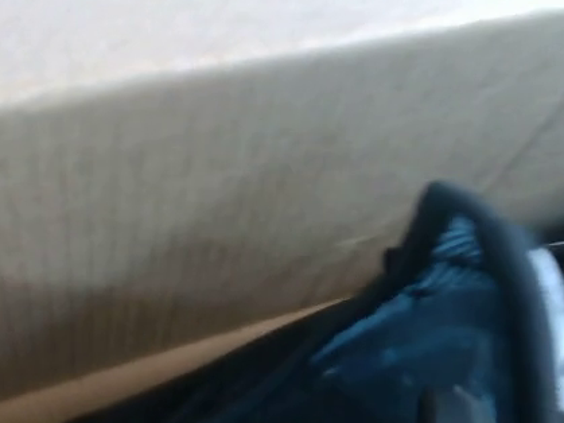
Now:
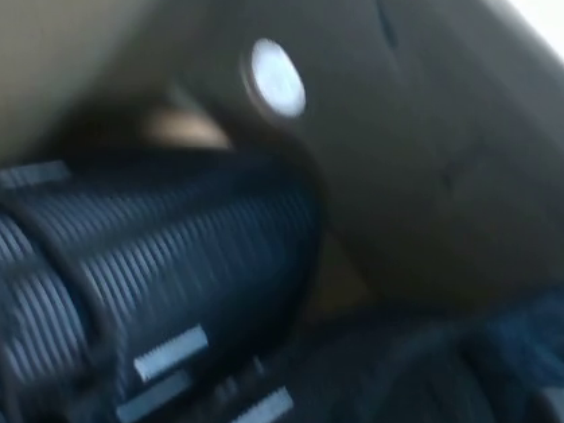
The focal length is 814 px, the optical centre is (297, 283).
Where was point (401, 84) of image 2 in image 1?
out of view
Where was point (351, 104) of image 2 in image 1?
out of view
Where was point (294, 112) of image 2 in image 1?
out of view
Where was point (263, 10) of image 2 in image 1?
out of view
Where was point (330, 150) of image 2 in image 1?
out of view
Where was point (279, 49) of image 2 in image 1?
out of view
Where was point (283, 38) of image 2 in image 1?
out of view
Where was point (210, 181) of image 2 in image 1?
out of view
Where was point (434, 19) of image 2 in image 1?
out of view
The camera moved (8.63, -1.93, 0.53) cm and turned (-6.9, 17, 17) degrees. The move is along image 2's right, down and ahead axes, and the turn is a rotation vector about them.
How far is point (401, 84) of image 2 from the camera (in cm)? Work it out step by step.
Same point in image 1: out of view, so can't triangulate
Depth ≈ 23.9 cm
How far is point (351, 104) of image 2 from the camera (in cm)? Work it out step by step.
Same point in image 1: out of view, so can't triangulate
Depth ≈ 25.5 cm
